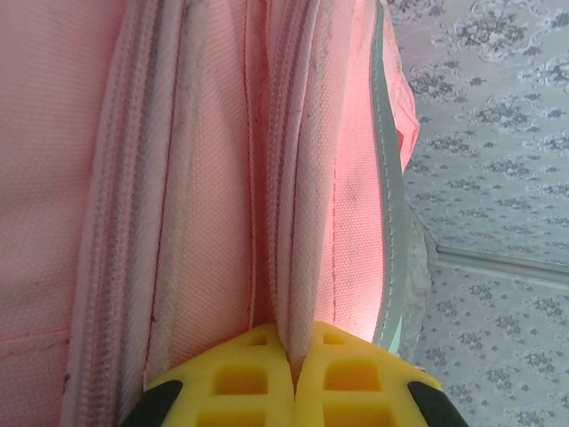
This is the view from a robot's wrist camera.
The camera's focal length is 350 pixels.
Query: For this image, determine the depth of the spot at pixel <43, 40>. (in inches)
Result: 2.6 inches
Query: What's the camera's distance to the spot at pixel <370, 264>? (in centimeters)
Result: 10.5 centimeters
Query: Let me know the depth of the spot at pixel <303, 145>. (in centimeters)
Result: 7.3 centimeters
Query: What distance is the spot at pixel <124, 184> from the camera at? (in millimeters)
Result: 69 millimeters
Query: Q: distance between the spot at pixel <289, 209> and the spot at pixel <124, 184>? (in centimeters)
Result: 3.3 centimeters
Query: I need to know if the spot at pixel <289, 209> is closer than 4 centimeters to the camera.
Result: no
